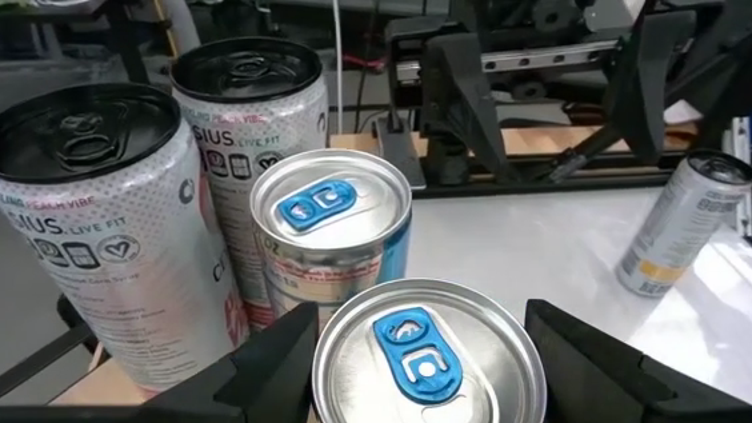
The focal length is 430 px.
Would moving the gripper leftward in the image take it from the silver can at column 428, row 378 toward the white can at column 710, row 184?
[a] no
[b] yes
[a]
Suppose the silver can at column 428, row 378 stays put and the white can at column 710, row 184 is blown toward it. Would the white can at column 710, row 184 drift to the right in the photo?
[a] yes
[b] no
[b]
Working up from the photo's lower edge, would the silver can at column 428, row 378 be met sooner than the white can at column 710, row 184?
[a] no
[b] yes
[b]
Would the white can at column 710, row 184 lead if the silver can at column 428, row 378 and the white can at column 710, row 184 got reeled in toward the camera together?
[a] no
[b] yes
[a]
